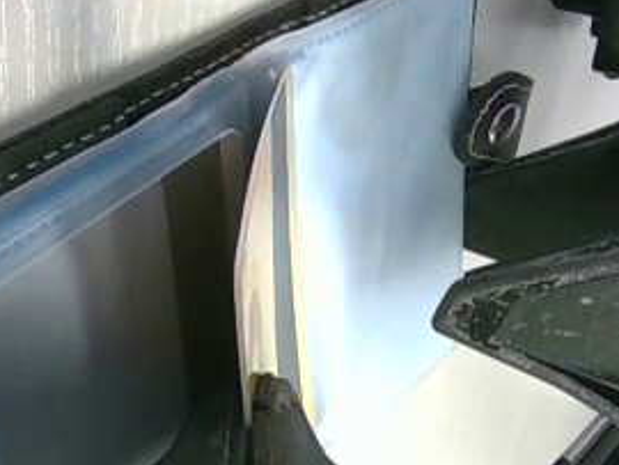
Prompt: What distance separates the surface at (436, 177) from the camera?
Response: roughly 19.4 centimeters

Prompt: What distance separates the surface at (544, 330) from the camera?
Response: roughly 17.5 centimeters

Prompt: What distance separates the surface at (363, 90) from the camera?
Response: roughly 16.2 centimeters

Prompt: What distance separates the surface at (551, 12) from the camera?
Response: roughly 24.6 centimeters

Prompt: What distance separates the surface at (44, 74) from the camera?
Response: roughly 11.0 centimeters

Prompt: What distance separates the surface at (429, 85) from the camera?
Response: roughly 18.1 centimeters

